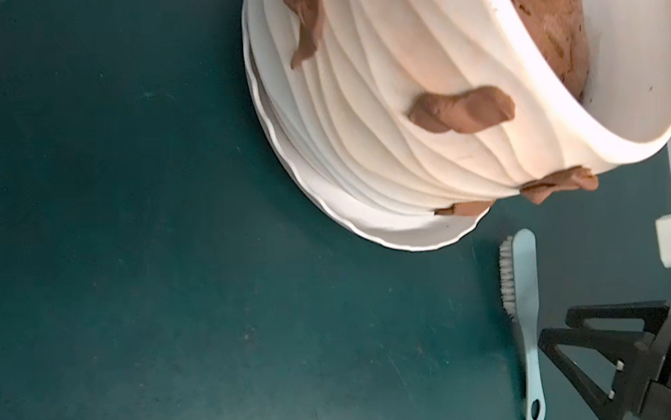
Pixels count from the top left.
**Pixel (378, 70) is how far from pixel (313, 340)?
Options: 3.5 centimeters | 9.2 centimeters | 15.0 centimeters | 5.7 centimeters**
15.0 centimeters

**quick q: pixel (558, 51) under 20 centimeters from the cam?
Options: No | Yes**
No

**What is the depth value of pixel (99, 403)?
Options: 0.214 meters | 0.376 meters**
0.214 meters

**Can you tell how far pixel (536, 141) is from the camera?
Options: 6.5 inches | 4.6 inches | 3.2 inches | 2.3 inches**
6.5 inches

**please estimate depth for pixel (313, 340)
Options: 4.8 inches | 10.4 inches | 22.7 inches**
10.4 inches

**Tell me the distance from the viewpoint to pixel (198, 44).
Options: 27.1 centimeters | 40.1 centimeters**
27.1 centimeters

